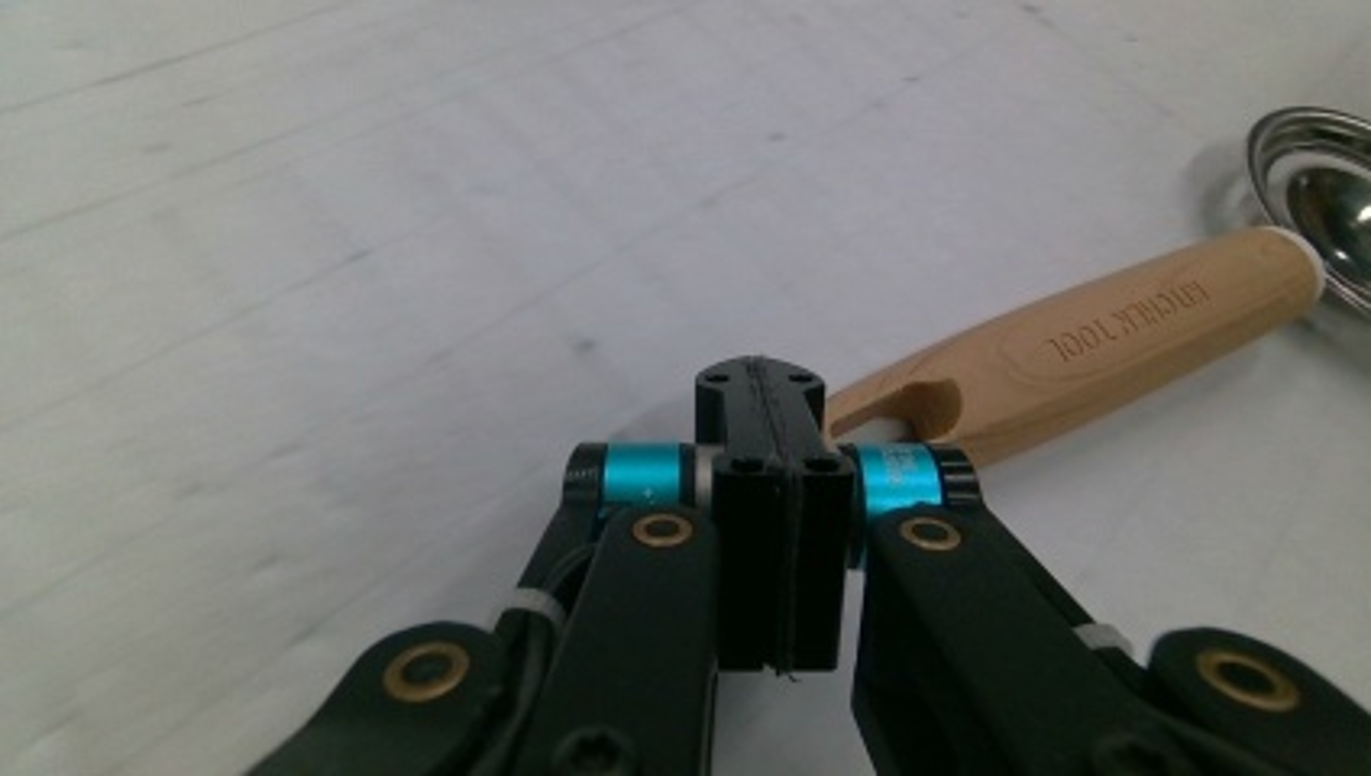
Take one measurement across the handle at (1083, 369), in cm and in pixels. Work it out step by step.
Actual size ≈ 2.2 cm
Edge pixels: (1052, 296), (1102, 412)
Size in the image = √((1102 - 1052)² + (412 - 296)²) = 126 px
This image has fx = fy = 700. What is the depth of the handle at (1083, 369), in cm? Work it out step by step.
Distance from the camera = focal length × actual size / size in the image = 700 × 2.2 / 126 = 12.2 cm
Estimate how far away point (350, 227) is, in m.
0.119
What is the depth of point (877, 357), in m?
0.130
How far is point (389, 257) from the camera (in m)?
0.118
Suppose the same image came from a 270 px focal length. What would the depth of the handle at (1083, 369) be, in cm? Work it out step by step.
Distance from the camera = focal length × actual size / size in the image = 270 × 2.2 / 126 = 4.7 cm
